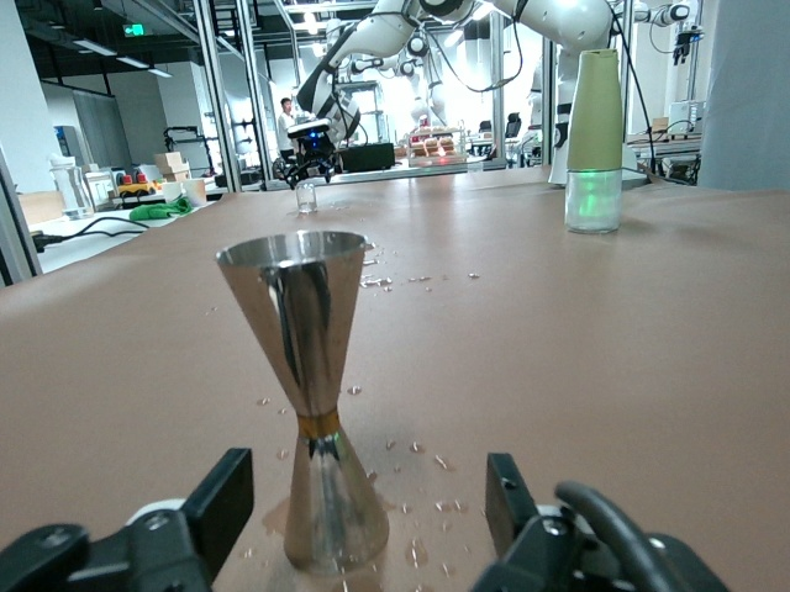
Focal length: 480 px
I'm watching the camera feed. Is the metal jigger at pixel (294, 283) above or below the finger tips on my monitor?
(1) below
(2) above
2
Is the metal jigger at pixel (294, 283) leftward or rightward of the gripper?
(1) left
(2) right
1
